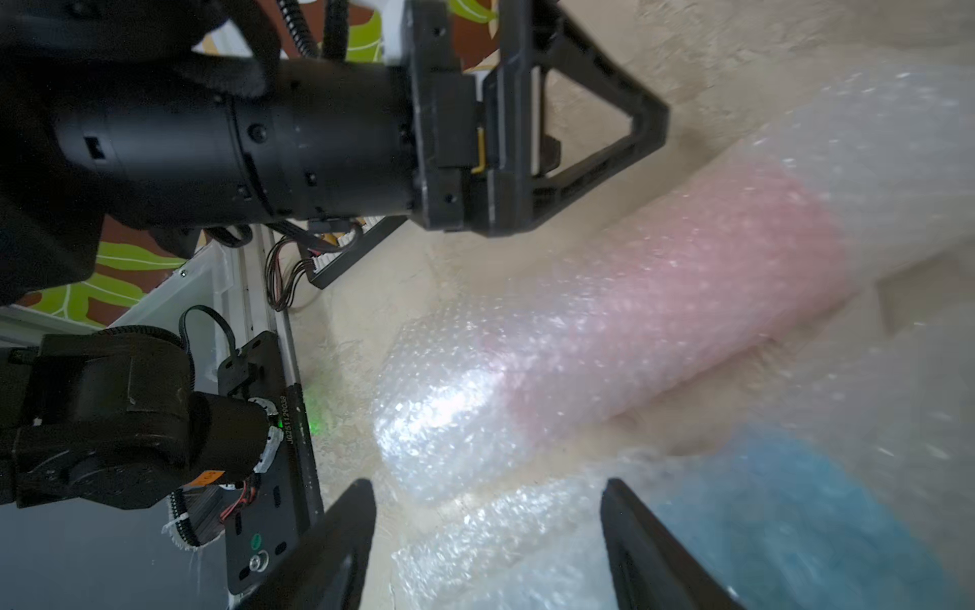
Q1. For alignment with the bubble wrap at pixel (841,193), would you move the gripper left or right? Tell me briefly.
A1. right

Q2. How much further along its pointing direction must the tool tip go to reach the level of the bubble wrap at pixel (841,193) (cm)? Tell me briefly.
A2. 8.8 centimeters in the pointing direction.

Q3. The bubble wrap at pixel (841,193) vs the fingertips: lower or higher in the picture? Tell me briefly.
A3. The bubble wrap at pixel (841,193) is higher in the picture.

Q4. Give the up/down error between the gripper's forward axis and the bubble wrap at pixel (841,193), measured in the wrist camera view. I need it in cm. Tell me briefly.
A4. 6.2 centimeters up relative to the gripper axis.

